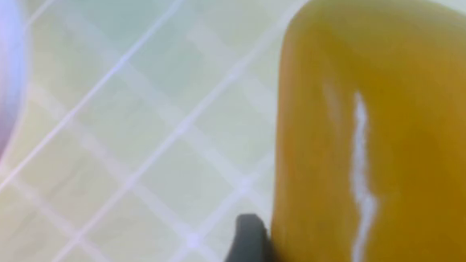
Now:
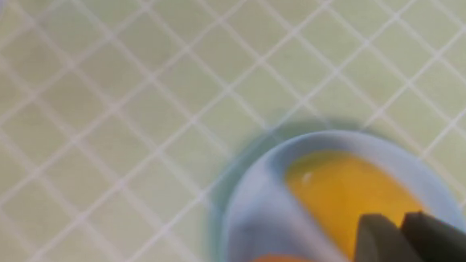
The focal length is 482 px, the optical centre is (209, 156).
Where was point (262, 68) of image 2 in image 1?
hidden
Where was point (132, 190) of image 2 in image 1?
out of view
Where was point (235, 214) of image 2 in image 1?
out of view
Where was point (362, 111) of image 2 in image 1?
out of view
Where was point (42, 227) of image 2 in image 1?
out of view
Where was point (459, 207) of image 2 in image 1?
out of view
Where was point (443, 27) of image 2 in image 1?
out of view
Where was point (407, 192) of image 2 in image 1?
out of view
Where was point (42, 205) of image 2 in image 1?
out of view
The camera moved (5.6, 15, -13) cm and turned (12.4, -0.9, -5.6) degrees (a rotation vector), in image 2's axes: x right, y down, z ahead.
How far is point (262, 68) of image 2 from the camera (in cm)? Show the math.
Same point in image 1: hidden, so can't triangulate
Estimated depth ≈ 41.1 cm
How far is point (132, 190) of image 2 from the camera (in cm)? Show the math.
Same point in image 1: out of view, so can't triangulate
Estimated depth ≈ 37.2 cm
